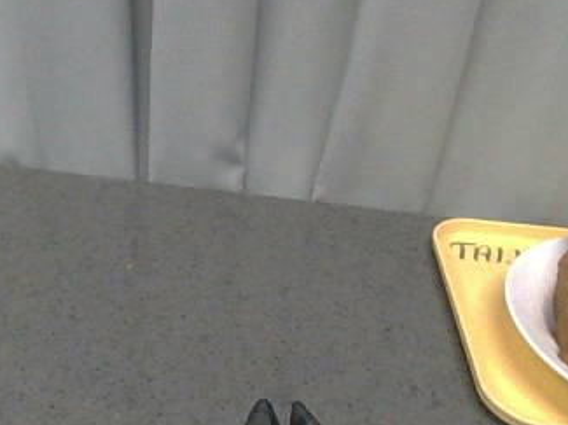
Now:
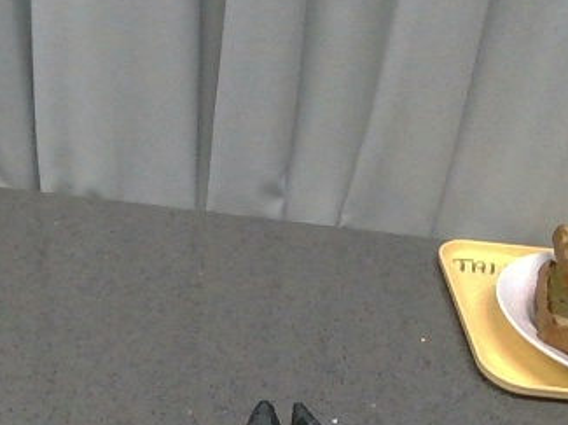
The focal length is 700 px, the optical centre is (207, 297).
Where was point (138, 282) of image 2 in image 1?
[49, 277]
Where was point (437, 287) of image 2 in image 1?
[430, 281]
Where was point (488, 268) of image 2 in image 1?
[494, 255]
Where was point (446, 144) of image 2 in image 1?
[444, 98]
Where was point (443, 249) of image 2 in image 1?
[438, 230]
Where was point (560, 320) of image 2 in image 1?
out of view
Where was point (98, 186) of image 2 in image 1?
[17, 151]
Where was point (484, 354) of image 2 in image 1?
[488, 376]
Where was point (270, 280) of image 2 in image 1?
[218, 273]
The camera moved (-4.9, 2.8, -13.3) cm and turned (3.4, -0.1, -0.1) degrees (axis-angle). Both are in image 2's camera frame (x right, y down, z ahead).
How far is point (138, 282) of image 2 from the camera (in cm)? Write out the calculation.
Same point in image 1: (49, 277)
Lens distortion: small
Corrected for the turn = (49, 277) rotated by (-3.4, 0.1, 0.1) degrees = (50, 318)
Disparity in x = 50 - 138 = -88 px
Pixels from centre = 50 - 207 = -157 px
Depth = (focal length · move right - pixels from centre · move ahead) / disparity = (700 · (-4.9) - (-157) · (-13.3)) / (-88) = (-3430 - 2088.1) / (-88) = -5518.1 / (-88) = 62.7 cm
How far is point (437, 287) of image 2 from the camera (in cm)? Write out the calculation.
Same point in image 1: (430, 281)
Lens distortion: small
Corrected for the turn = (430, 281) rotated by (-3.4, 0.1, 0.1) degrees = (431, 323)
Disparity in y = 323 - 287 = 36 px
Pixels from centre = 323 - 297 = 26 px
Depth = (focal length · move down - pixels from centre · move ahead) / disparity = (700 · 2.8 - 26 · (-13.3)) / 36 = (1960 - (-345.8)) / 36 = 2305.8 / 36 = 64.1 cm
